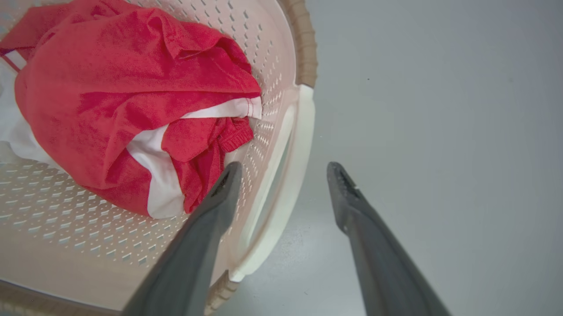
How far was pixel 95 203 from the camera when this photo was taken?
0.220 metres

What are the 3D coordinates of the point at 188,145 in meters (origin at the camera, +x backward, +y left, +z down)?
(-0.223, 0.094, -0.010)

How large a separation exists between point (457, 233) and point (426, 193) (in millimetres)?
80

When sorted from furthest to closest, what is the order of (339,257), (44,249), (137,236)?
(339,257)
(137,236)
(44,249)

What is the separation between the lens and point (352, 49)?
288 millimetres

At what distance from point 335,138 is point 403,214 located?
0.142m

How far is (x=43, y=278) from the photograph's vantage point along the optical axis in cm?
13.1

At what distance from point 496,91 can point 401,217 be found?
24.8 centimetres

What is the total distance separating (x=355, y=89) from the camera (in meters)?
0.292

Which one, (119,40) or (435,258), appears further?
(435,258)

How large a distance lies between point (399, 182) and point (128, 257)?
315 mm

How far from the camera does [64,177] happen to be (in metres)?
0.227

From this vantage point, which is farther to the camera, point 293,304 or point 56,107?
point 293,304

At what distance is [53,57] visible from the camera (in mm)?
171

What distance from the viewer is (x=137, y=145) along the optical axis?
0.213 metres

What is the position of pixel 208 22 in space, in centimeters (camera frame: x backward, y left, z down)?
(-21.2, 7.0, -13.2)

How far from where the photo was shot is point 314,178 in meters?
0.282

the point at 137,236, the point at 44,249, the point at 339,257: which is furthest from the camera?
the point at 339,257

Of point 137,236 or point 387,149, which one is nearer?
point 137,236

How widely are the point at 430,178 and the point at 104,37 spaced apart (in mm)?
404

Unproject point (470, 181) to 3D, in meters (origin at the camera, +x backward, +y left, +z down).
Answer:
(-0.306, -0.277, 0.038)

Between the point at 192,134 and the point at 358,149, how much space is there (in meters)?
0.205

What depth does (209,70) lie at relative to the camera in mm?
219
